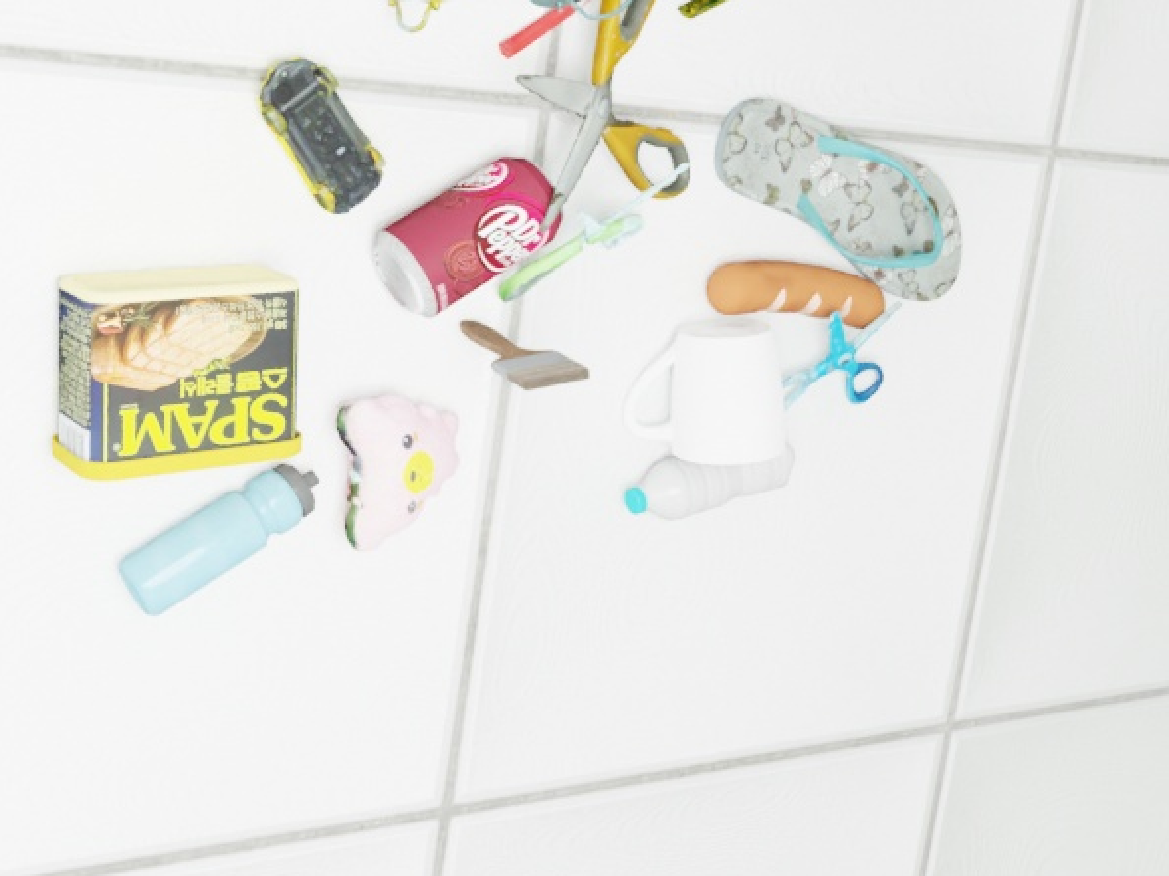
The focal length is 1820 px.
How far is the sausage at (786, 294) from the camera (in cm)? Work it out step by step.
Endpoints: (706, 283), (885, 301)
Actual size ≈ 13.2 cm
Size in the image = sqrt((885 - 706)^2 + (301 - 283)^2) = 180 px
Distance from the camera = focal length * actual size / size in the image = 1820 * 13.2 / 180 = 133.5 cm
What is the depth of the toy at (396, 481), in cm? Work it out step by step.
Endpoints: (378, 395), (378, 546)
Actual size ≈ 9.7 cm
Size in the image = 546 - 395 = 151 px
Distance from the camera = focal length * actual size / size in the image = 1820 * 9.7 / 151 = 116.9 cm
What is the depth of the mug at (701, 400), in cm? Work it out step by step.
Endpoints: (625, 399), (784, 398)
Actual size ≈ 11.2 cm
Size in the image = sqrt((784 - 625)^2 + (399 - 398)^2) = 159 px
Distance from the camera = focal length * actual size / size in the image = 1820 * 11.2 / 159 = 128.2 cm
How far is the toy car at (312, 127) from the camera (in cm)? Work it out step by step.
Endpoints: (276, 63), (364, 200)
Actual size ≈ 9.8 cm
Size in the image = sqrt((364 - 276)^2 + (200 - 63)^2) = 163 px
Distance from the camera = focal length * actual size / size in the image = 1820 * 9.8 / 163 = 109.4 cm
